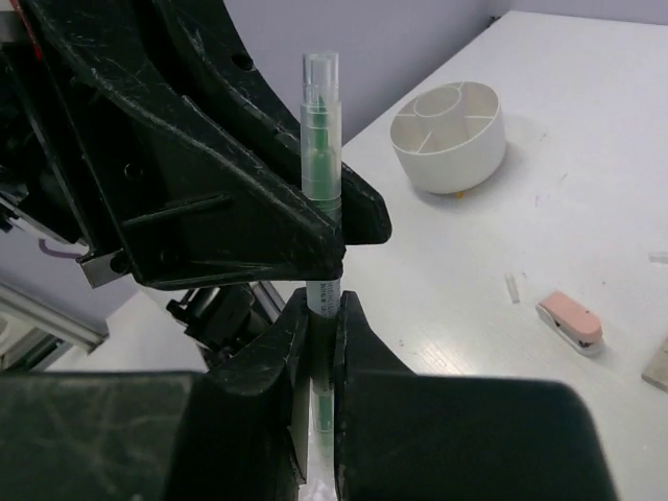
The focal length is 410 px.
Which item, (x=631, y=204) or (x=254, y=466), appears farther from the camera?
(x=631, y=204)

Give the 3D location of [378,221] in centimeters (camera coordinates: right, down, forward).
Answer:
(0.9, -0.7, 10.6)

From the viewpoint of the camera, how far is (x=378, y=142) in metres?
0.732

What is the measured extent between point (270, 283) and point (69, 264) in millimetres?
345

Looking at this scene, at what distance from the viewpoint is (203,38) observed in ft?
0.432

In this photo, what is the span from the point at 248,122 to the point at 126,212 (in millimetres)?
51

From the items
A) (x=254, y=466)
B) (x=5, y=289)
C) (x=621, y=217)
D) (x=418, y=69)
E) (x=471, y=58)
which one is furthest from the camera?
(x=418, y=69)

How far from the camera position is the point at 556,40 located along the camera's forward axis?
27.29 inches

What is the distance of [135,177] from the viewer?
0.134 meters

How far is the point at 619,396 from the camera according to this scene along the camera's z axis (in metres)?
0.356

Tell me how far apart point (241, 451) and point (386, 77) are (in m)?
0.847

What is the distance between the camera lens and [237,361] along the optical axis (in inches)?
3.28

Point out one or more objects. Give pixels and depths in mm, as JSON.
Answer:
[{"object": "pen", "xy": [319, 125], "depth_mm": 93}, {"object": "pink eraser", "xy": [568, 319], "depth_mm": 379}]

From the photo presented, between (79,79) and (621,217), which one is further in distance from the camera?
(621,217)

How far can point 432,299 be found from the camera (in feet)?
1.624

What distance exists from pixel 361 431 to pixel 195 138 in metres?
0.096

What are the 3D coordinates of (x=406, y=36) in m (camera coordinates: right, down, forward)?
(0.123, -0.410, 0.788)

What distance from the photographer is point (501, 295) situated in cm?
45.9
